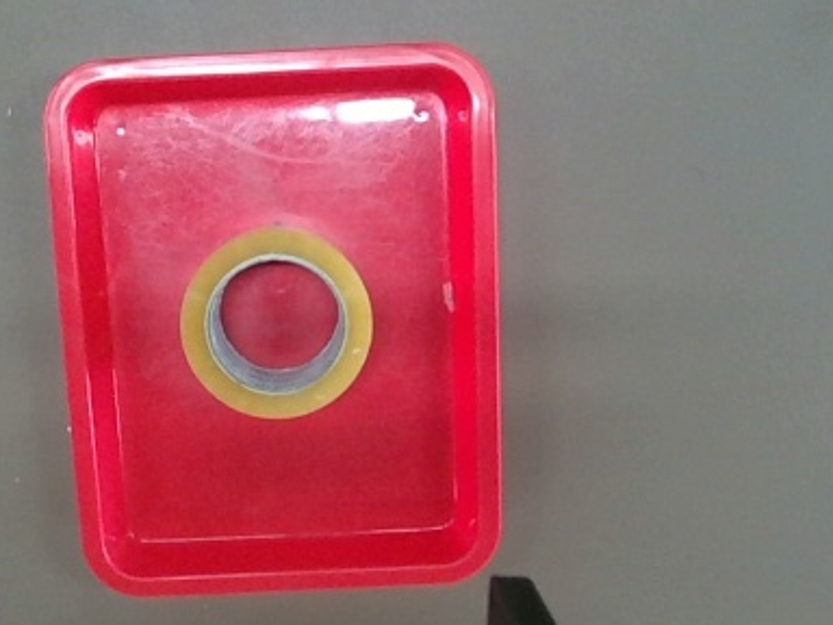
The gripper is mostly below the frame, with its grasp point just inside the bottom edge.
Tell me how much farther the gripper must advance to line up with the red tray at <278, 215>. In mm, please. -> ~377 millimetres.
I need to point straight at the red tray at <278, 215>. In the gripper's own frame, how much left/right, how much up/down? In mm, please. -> 2 millimetres left, 63 millimetres up.
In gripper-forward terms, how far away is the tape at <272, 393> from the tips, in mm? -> ~327 millimetres.
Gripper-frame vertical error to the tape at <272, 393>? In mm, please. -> 39 millimetres down.
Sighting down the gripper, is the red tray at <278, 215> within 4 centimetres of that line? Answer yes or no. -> No.
